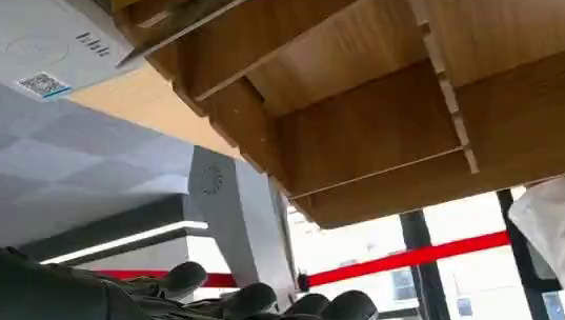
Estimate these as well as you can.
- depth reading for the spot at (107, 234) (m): 3.51
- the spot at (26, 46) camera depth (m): 0.23
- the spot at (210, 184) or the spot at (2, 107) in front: spot at (210, 184)
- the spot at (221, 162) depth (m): 1.43
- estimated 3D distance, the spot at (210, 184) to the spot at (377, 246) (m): 2.59
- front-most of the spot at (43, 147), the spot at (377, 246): spot at (43, 147)
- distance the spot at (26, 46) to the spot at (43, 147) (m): 2.18
